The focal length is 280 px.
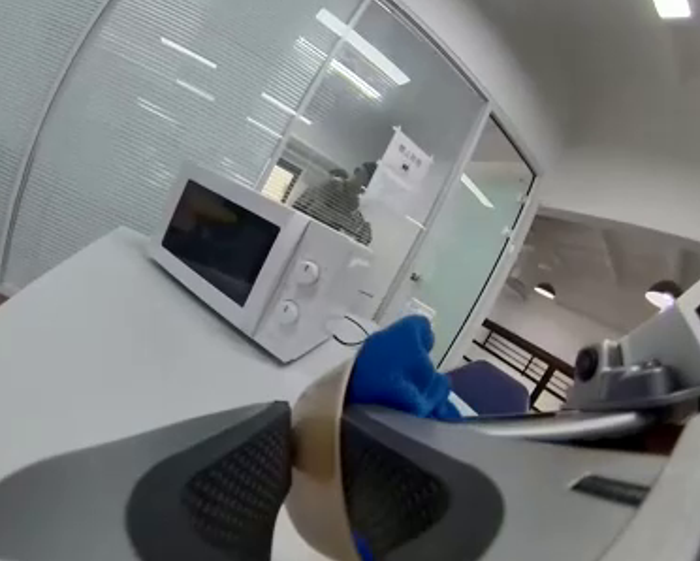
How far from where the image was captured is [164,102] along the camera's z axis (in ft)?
3.054

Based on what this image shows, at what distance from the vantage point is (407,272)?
1929mm

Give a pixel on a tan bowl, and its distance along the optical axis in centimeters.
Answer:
(318, 426), 10.3 centimeters

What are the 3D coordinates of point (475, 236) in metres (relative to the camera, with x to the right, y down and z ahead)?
(1.045, -0.354, 2.307)

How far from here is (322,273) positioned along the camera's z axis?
1.492ft

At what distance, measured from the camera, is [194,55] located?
917 millimetres

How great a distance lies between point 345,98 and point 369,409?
1.593 metres

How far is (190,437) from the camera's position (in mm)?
69

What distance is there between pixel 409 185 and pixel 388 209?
20.2 cm

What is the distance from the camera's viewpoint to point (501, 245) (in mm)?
2509

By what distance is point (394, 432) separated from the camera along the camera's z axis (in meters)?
0.086

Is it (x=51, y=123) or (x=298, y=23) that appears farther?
(x=298, y=23)

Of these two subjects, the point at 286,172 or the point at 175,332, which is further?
the point at 286,172

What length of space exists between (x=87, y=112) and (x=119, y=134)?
0.612ft

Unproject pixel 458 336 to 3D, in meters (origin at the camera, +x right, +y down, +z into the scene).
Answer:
(0.984, 0.504, 2.553)

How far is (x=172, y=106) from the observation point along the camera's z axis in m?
0.953

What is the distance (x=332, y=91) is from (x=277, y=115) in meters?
0.333

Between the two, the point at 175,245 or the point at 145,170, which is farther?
the point at 145,170

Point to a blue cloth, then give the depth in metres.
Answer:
[407, 364], 0.115 metres
